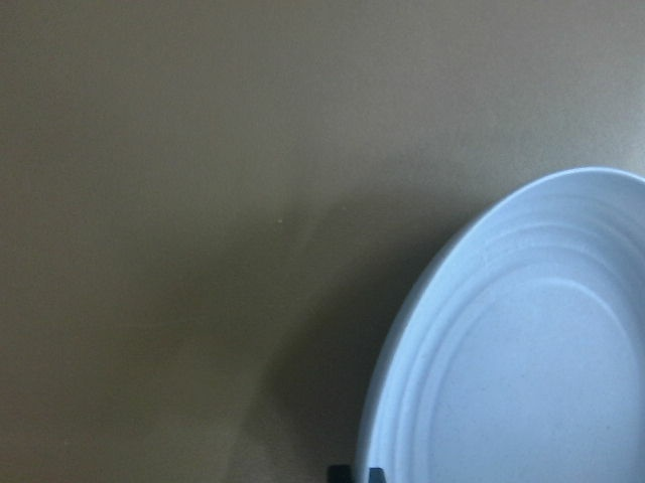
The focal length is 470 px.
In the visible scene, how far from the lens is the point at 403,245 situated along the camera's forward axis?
191mm

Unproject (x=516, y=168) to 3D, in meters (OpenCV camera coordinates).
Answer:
(0.087, -0.034, 0.210)

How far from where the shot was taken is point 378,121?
18.7cm

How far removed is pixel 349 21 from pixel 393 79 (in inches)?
1.11

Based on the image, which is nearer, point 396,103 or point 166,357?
point 166,357

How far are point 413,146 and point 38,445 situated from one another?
0.170m

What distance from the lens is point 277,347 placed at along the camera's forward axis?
0.173 m

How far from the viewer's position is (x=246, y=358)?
0.169 metres

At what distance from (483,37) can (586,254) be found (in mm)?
105

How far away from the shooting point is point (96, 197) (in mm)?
152

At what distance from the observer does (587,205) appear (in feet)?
0.630

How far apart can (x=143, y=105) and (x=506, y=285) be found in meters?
0.154

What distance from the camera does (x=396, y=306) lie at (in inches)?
7.45

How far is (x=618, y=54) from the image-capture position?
9.16 inches

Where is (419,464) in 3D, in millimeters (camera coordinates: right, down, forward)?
(37, 84, 179)

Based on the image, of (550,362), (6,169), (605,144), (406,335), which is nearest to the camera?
(6,169)

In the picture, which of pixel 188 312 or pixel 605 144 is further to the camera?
pixel 605 144

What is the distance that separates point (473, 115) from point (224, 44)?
107mm

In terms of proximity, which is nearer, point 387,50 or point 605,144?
point 387,50

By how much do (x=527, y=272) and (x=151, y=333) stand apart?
150 millimetres

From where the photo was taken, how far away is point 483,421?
0.193 m

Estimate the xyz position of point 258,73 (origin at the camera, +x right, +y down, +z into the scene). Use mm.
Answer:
(-23, -62, 171)

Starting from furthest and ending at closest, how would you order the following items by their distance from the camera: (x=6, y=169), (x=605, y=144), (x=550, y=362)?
1. (x=605, y=144)
2. (x=550, y=362)
3. (x=6, y=169)
